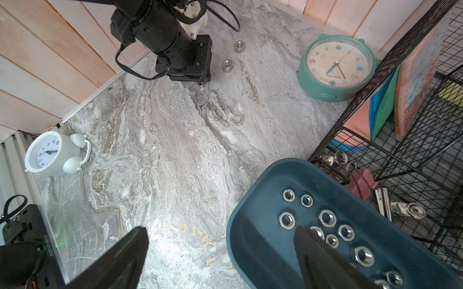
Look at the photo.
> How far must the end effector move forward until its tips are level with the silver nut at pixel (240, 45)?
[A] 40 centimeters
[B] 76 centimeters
[A] 40 centimeters
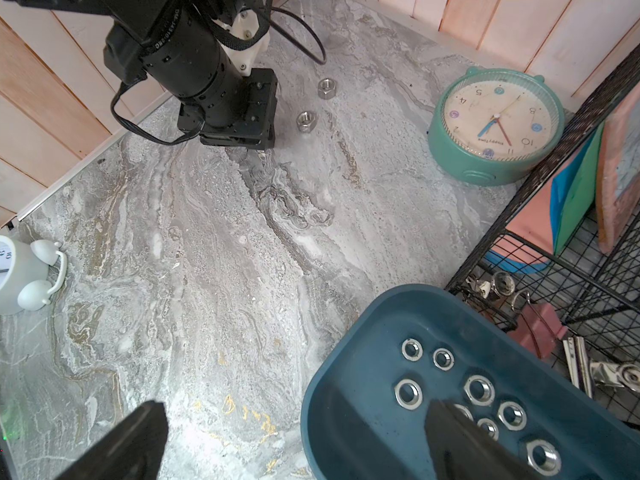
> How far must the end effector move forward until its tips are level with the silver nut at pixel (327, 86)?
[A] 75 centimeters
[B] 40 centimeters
[B] 40 centimeters
